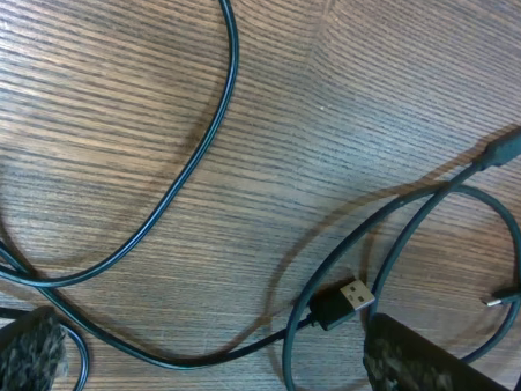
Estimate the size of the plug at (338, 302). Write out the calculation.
Real size ≈ 3.0 cm
Edges: (313, 318), (365, 286)
Size in the image = √((365 − 313)² + (318 − 286)²) = 61 px
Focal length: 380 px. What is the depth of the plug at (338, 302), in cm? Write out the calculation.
Depth = focal length × real size ÷ size in the image = 380 × 3.0 ÷ 61 = 18.7 cm
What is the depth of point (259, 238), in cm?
15.9
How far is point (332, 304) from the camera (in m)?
0.173
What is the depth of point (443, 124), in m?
0.172
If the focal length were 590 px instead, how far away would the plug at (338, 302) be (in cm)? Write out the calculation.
Depth = focal length × real size ÷ size in the image = 590 × 3.0 ÷ 61 = 29.0 cm
